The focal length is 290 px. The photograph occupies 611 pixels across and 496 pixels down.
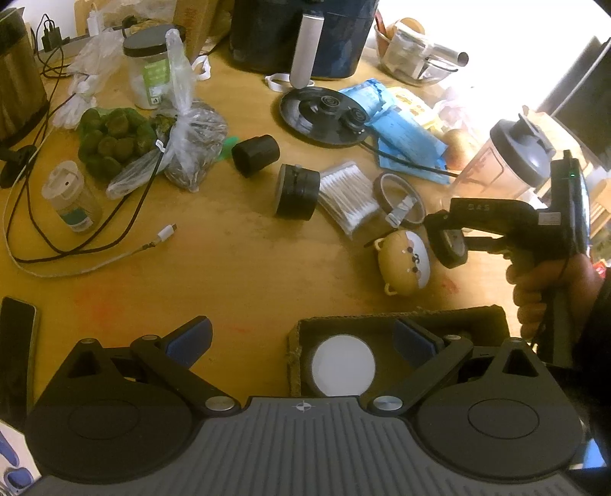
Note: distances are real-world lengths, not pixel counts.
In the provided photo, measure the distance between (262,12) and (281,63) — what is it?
4.32 inches

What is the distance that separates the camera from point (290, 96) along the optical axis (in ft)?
1.33

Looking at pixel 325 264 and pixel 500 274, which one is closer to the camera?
pixel 325 264

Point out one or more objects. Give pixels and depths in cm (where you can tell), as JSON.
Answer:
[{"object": "phone", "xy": [15, 343]}, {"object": "round bear toy", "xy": [405, 265], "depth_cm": 27.4}, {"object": "brown box", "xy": [401, 317]}, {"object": "counter", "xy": [237, 275], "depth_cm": 28.9}, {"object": "white cable", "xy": [167, 232]}, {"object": "thin tape ring", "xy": [399, 198]}]

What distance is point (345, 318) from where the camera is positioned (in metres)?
0.22

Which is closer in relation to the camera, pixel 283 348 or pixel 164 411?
pixel 164 411

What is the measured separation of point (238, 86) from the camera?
16.58 inches

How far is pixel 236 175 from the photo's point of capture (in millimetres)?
340

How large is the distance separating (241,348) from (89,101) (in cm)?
44.8

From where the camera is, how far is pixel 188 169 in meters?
0.31

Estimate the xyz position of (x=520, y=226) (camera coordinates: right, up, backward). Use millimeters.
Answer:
(187, 24, -191)

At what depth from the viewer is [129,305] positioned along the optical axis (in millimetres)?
250

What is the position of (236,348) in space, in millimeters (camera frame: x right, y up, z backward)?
(-65, -91, -259)

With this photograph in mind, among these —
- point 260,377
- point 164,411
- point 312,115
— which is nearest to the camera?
point 164,411

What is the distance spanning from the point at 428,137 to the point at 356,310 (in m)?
0.30

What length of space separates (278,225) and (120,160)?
21.6cm

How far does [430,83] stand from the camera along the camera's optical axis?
53.7 centimetres

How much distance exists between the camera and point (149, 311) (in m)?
0.25
